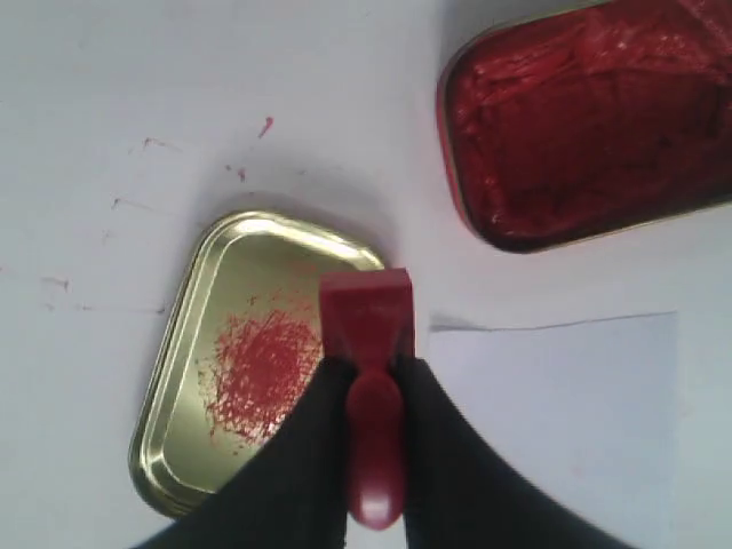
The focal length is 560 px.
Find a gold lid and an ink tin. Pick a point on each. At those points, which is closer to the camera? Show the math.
Gold lid: at (188, 356), depth ≈ 23.6 cm
Ink tin: at (450, 149), depth ≈ 21.4 cm
Depths: 21.4 < 23.6
Closer: ink tin
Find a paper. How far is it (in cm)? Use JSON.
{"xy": [561, 412], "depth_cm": 24.7}
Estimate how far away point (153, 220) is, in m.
0.227
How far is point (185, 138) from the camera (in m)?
0.223
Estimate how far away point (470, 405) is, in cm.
24.5
